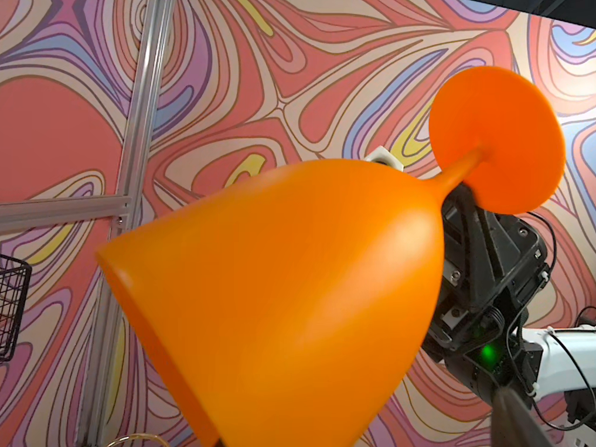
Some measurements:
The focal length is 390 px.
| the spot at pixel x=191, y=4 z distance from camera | 80.0 cm |
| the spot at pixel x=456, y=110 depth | 20.8 cm |
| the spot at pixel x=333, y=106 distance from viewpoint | 75.6 cm |
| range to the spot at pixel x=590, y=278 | 70.8 cm |
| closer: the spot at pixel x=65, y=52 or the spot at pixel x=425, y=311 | The spot at pixel x=425, y=311 |
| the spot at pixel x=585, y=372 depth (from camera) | 38.7 cm |
